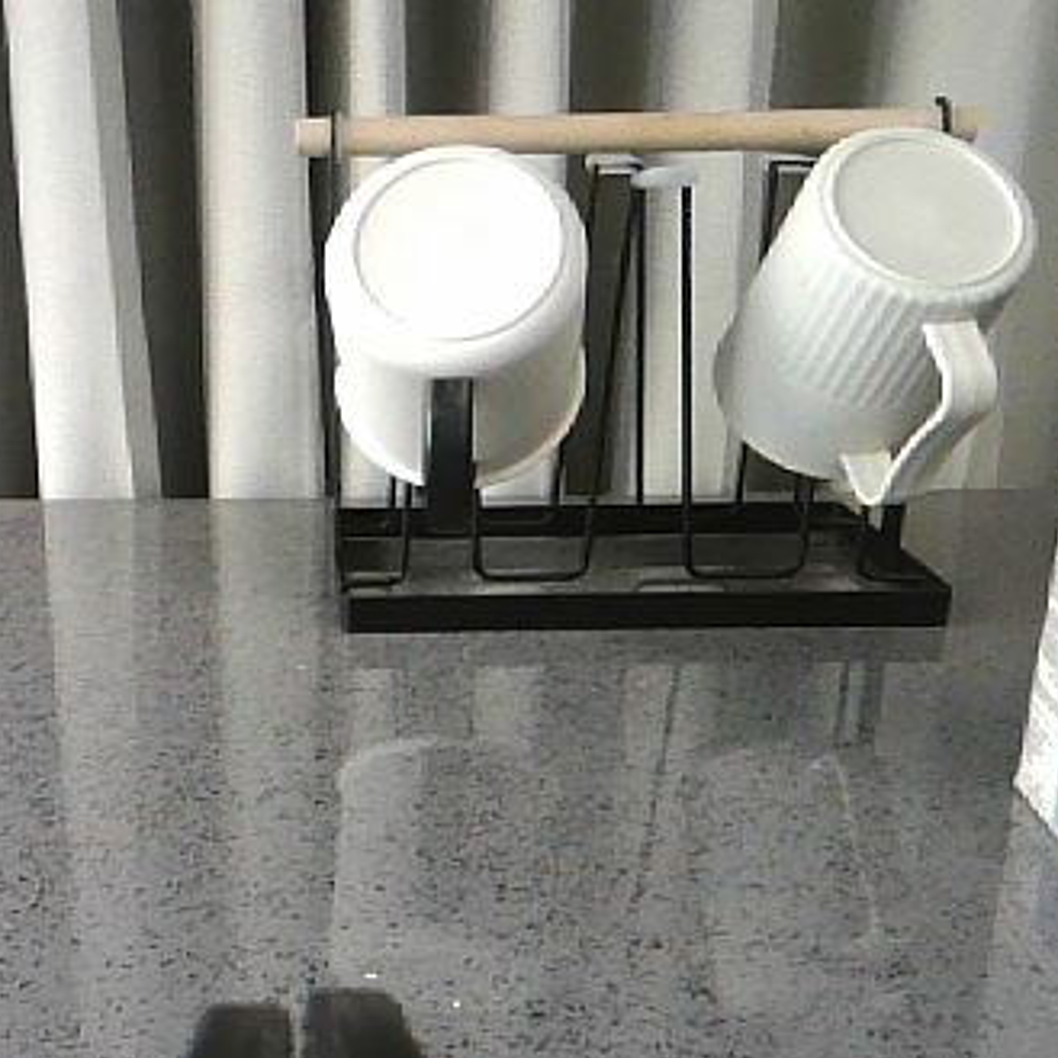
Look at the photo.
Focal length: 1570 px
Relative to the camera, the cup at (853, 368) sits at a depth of 20.7 inches.
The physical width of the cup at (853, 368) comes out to 3.3 inches.
